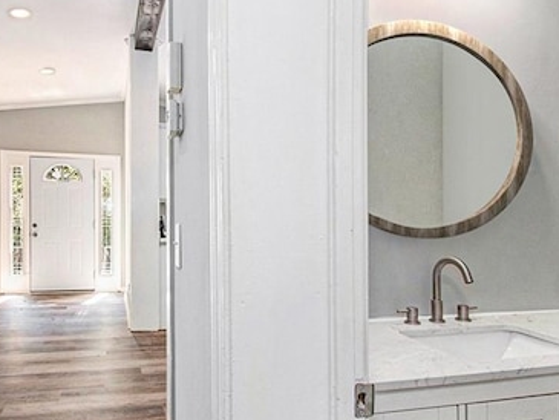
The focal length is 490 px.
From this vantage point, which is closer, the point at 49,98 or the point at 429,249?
the point at 429,249

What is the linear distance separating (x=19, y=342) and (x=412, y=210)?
12.3 feet

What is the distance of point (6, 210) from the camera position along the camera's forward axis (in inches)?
266

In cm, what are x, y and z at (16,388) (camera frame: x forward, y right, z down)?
(288, -166, 113)

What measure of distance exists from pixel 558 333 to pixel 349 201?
1139mm

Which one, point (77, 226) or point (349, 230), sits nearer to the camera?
point (349, 230)

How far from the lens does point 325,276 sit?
2.50 ft

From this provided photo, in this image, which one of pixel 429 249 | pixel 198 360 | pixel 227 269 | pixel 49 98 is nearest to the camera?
pixel 227 269

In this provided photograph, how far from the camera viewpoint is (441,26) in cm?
173

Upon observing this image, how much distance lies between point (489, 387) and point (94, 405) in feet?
7.47

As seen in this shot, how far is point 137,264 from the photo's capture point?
176 inches

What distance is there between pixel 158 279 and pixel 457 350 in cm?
343

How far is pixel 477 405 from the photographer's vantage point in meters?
1.14

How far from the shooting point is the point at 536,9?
6.08 ft

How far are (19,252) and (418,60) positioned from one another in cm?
678

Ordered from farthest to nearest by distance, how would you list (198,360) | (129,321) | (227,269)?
(129,321)
(198,360)
(227,269)

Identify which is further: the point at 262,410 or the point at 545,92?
the point at 545,92

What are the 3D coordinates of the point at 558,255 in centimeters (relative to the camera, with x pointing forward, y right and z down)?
(186, 98, 16)

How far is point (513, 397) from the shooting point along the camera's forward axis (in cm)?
118

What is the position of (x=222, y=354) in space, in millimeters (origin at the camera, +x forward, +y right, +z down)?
(734, -88, 221)

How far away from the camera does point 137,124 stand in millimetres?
4589

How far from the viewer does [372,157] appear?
166cm

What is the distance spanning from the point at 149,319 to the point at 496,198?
3606mm
